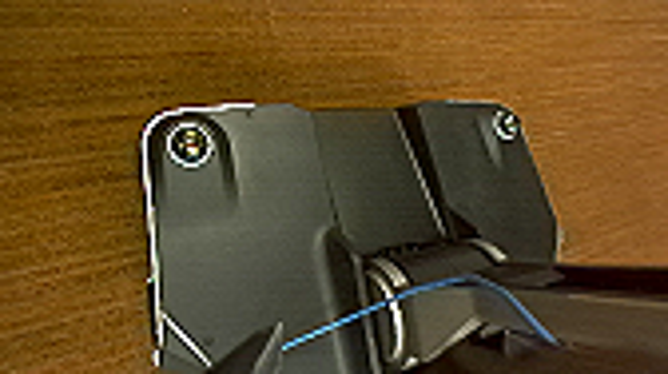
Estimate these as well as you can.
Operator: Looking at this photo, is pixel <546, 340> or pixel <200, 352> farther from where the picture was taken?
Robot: pixel <200, 352>
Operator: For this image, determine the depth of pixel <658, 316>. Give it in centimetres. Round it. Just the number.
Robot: 20
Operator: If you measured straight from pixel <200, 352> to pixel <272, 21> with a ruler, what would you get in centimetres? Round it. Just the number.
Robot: 62
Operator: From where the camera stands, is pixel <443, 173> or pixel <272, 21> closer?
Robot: pixel <443, 173>
